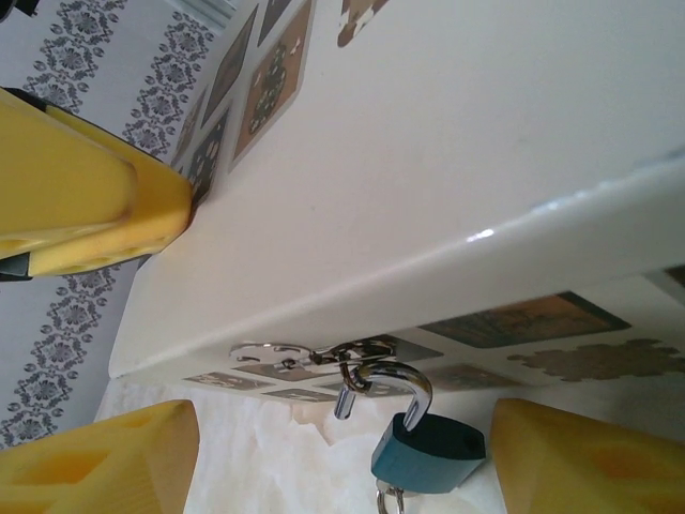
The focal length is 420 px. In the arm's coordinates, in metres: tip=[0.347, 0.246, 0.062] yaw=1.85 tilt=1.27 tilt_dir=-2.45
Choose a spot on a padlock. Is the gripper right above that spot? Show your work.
Padlock: pixel (426, 454)
Going straight down, the gripper lands at: (416, 435)
Error right in the picture ≈ 0.000 m
Error up in the picture ≈ -0.004 m
Picture right, in the arm's axes = (cos(yaw), sin(yaw)) = (cos(1.85), sin(1.85)) = (-0.276, 0.961)
Picture up, in the arm's axes = (-sin(yaw), cos(yaw)) = (-0.961, -0.276)
Move = error right × picture right + error up × picture up = 0.000 × (-0.276, 0.961) + (-0.004) × (-0.961, -0.276) = (0.004, 0.001) m
New position = tip + move = (0.347, 0.246) + (0.004, 0.001) = (0.351, 0.247) m
Length of the move = √(0.004² + 0.001²) = 0.004 m
Lined up (within 0.02 m)? 0.004 < 0.02, so yes
